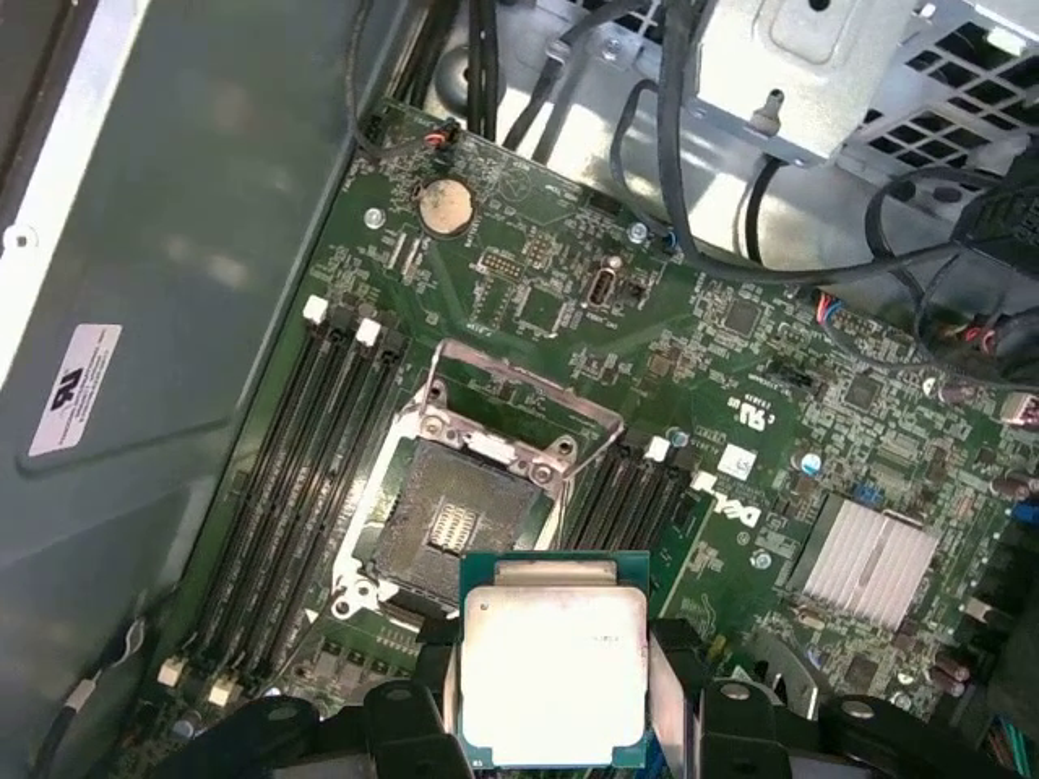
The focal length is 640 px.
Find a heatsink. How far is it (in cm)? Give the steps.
Location: (864, 563)
Edge pixels: (811, 538), (917, 586)
Size in pixels = √((917 - 811)² + (586 - 538)²) = 116 px
Real size ≈ 4.6 cm
Distance from the camera = focal length × real size / size in pixels = 640 × 4.6 / 116 = 25.4 cm
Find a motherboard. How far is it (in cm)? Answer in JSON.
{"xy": [504, 372], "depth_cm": 25.3}
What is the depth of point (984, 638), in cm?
26.8
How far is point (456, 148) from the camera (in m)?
0.25
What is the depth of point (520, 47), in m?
0.26
